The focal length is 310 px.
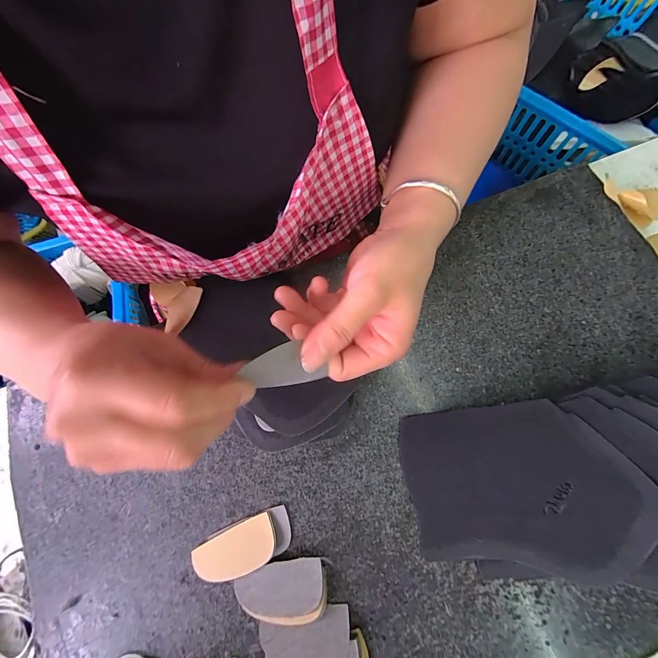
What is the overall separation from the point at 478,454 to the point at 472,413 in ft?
0.11

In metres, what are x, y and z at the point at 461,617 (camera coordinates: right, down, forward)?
(0.103, 0.224, 0.239)

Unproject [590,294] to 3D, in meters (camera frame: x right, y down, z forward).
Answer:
(0.242, -0.032, 0.284)

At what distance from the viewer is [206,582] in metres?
0.25

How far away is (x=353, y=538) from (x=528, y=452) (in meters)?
0.16

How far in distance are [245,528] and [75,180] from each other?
0.898 feet

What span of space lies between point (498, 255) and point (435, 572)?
28.3cm

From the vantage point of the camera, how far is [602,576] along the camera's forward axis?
215 mm

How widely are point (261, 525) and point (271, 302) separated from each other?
197 millimetres

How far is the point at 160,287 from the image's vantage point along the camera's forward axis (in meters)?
0.33

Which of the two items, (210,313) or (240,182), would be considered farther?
(210,313)

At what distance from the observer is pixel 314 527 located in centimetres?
25.8

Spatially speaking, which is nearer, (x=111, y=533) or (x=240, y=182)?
(x=240, y=182)

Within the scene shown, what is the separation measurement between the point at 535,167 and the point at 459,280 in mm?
448

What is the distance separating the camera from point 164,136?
0.577ft

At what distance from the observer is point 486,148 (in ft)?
0.79

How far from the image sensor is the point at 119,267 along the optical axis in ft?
0.83

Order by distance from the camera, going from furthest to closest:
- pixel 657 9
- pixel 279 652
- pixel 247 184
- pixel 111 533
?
pixel 657 9 > pixel 111 533 > pixel 279 652 > pixel 247 184

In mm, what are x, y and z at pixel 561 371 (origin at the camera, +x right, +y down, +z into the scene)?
(206, 38, 272)

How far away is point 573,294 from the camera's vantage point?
11.25 inches

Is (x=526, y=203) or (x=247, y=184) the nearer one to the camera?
(x=247, y=184)

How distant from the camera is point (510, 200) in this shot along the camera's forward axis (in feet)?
1.01

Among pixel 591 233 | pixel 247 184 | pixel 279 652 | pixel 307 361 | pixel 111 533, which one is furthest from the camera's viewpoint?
pixel 591 233
